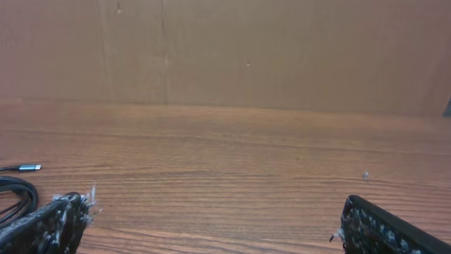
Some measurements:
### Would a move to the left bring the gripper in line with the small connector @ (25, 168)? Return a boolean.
True

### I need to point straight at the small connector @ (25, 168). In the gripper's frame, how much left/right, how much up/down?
30.7cm to the left; 17.6cm down

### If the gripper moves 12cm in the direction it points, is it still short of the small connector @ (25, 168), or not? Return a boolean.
True

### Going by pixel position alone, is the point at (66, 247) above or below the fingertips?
Below

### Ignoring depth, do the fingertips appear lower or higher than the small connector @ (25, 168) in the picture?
Lower

